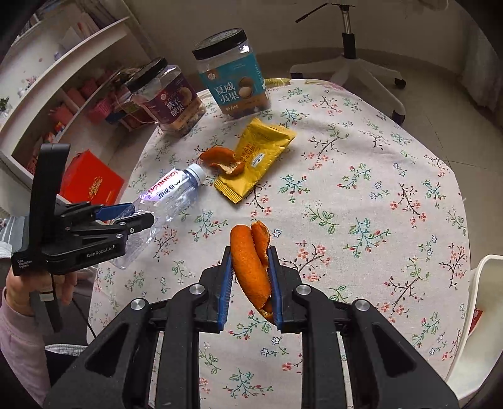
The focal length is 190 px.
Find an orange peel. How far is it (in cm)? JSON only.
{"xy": [217, 156], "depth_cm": 28.6}
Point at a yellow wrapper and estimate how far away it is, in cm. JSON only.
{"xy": [262, 142], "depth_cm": 26.9}
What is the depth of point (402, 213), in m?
0.178
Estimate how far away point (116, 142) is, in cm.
112.1
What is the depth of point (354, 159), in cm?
23.2
